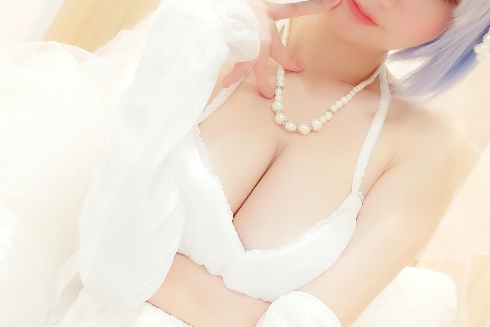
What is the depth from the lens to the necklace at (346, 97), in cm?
68.0
